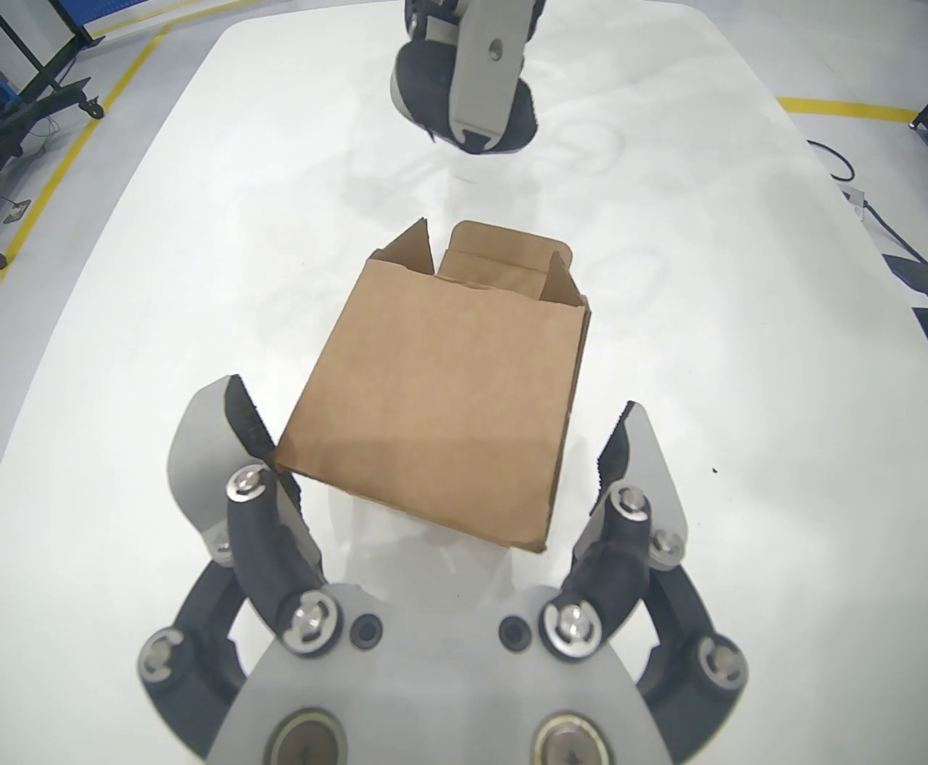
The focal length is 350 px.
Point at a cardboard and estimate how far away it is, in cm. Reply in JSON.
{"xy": [433, 407], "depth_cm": 10.0}
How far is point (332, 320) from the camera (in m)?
0.213
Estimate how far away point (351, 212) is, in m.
0.249
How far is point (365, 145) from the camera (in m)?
0.279
